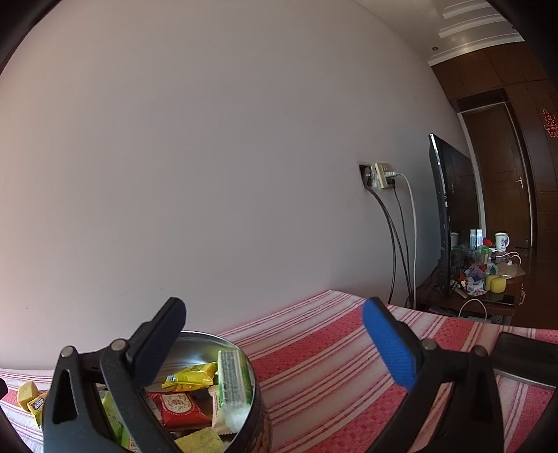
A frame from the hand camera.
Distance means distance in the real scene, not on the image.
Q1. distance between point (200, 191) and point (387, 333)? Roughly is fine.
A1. 36 centimeters

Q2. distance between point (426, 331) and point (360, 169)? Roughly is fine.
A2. 47 centimeters

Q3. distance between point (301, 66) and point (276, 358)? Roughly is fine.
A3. 70 centimeters

